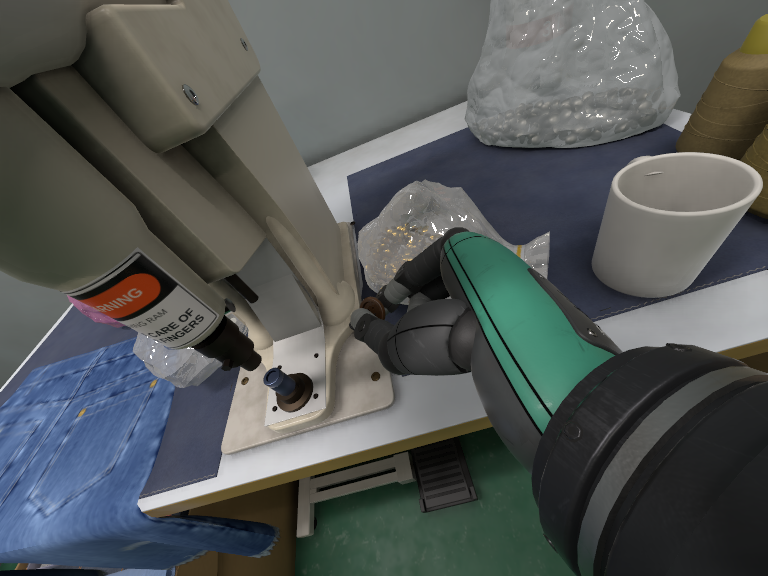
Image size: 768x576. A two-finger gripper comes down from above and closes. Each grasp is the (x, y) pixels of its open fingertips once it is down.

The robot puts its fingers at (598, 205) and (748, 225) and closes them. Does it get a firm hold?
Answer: Yes

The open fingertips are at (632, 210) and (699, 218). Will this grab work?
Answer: No

